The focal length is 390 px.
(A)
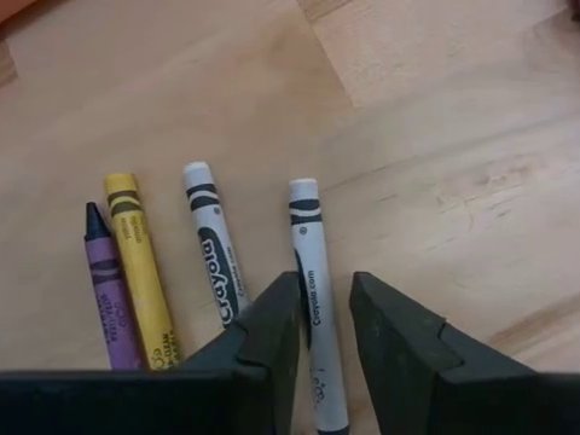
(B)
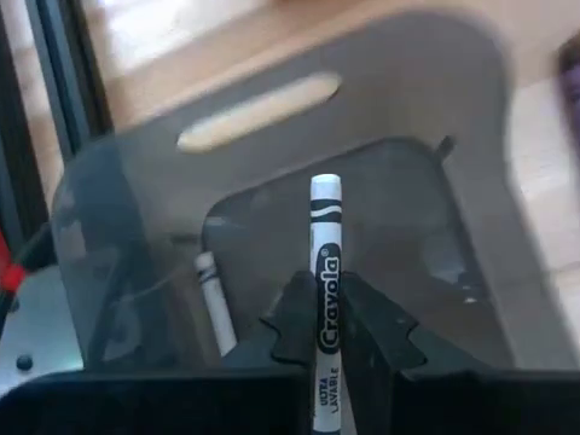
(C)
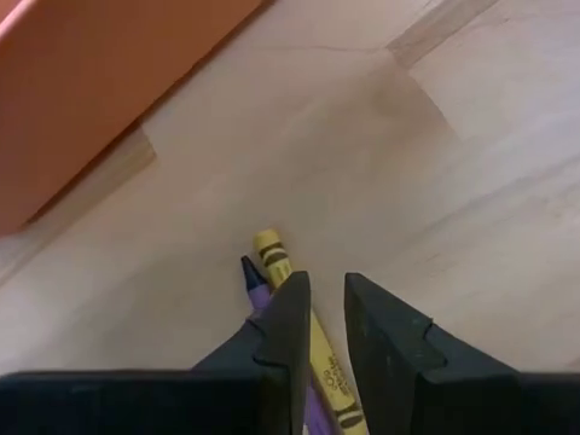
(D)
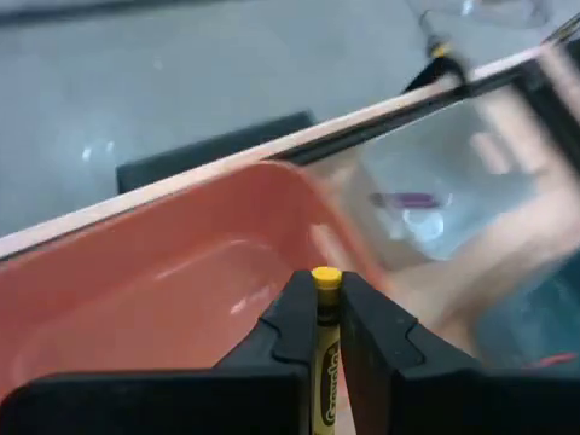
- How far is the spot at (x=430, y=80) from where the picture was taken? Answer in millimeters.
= 587
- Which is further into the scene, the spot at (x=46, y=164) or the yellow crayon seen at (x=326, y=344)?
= spot at (x=46, y=164)
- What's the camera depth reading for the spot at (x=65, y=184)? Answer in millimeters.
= 1170
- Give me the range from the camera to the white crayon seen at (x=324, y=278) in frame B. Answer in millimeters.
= 97
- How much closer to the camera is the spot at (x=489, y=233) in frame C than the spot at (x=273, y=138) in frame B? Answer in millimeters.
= 68
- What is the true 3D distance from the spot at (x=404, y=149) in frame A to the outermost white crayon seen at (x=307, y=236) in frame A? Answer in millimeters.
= 38
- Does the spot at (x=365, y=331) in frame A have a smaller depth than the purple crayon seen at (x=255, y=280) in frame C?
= Yes.
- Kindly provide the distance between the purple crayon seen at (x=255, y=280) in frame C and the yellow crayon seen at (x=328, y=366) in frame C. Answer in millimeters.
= 39
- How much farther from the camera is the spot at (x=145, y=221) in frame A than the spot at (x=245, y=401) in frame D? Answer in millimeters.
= 85
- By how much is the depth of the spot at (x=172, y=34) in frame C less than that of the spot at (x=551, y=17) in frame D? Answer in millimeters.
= 2306
